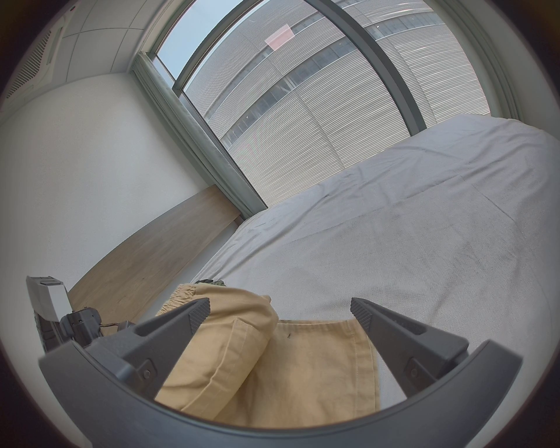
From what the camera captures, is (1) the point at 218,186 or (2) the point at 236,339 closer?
(2) the point at 236,339

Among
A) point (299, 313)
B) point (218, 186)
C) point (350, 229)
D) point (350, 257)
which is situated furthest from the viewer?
point (218, 186)

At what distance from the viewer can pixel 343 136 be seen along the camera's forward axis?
0.933 metres

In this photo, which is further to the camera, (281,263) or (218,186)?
(218,186)

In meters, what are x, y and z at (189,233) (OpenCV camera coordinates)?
(-0.668, 0.070, 1.024)

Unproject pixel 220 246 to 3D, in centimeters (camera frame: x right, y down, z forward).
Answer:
(-49.3, 18.8, 122.5)

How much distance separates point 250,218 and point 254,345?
131.7 centimetres

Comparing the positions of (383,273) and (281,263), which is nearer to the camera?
(383,273)

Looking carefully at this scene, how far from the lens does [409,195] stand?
0.316 m

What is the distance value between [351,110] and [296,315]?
3.953 feet

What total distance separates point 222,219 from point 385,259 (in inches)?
50.06

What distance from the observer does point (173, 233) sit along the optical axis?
93.7 cm

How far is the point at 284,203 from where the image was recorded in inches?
44.84

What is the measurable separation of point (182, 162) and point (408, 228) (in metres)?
1.662

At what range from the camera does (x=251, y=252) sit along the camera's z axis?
653 mm

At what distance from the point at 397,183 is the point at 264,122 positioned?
3.593 ft

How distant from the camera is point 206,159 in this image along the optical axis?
1215 millimetres

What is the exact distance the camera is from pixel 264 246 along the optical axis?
2.095 ft

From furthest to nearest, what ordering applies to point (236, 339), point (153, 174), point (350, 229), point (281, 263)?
point (153, 174) > point (281, 263) > point (350, 229) > point (236, 339)

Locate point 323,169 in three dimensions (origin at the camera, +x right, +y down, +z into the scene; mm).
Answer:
(345, -420, 1104)

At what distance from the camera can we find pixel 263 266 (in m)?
0.508

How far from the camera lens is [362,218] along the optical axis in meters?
0.382

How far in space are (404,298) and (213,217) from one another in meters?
1.314
